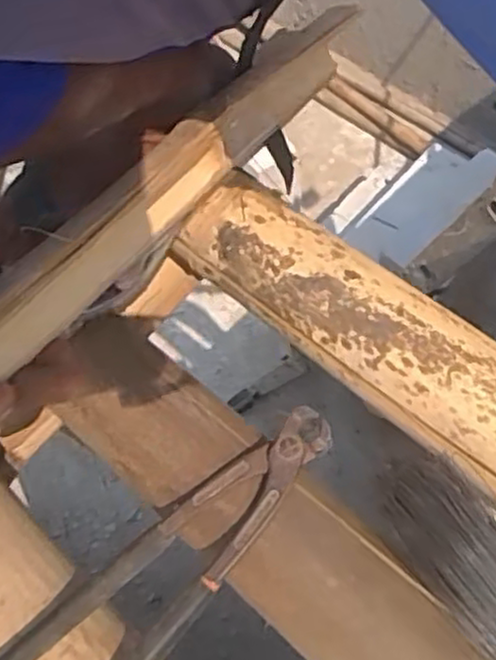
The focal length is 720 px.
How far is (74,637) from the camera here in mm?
423

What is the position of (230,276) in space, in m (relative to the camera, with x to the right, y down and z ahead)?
(-0.010, -0.041, 0.533)

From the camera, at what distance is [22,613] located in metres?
0.430

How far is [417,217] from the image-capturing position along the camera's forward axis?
2357 millimetres

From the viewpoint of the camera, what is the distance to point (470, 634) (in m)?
0.387

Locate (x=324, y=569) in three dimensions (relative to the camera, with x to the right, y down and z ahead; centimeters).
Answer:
(4.6, 13.3, 41.6)

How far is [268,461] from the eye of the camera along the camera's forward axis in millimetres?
434

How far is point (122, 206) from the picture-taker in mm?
381

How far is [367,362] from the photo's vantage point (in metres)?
0.475

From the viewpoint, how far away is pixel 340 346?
485 millimetres

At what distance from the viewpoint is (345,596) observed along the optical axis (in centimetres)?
41.0

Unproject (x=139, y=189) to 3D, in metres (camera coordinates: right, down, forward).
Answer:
(-0.055, -0.076, 0.388)
